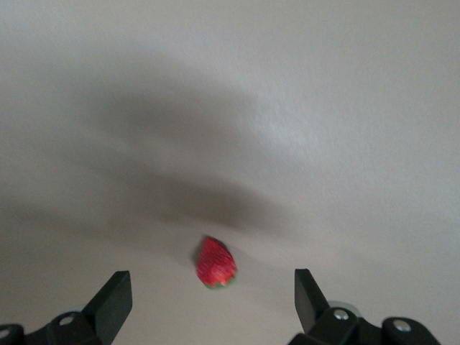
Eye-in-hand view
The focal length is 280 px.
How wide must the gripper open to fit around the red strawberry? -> Approximately 30 mm.
